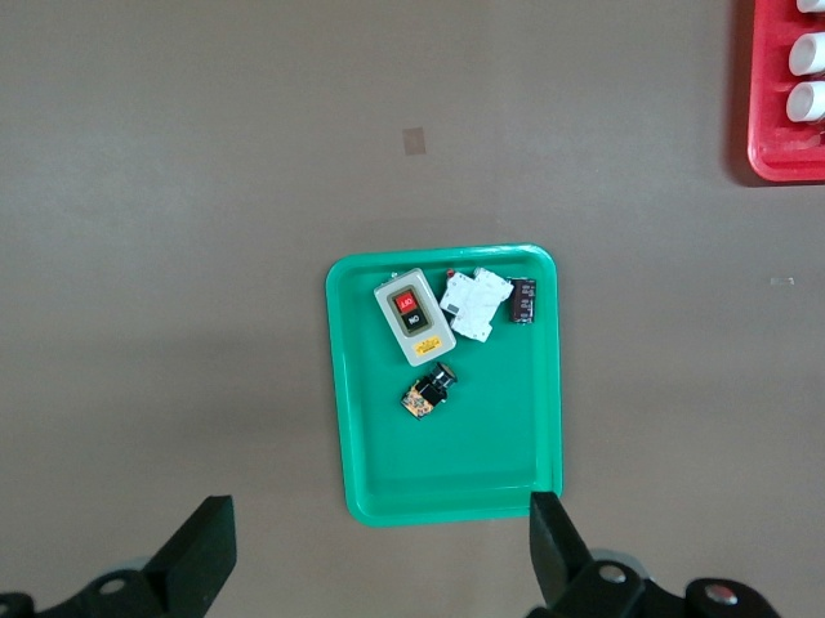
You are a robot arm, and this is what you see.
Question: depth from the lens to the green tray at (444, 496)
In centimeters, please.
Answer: 62.6 centimeters

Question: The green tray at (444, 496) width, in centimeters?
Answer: 27.0 centimeters

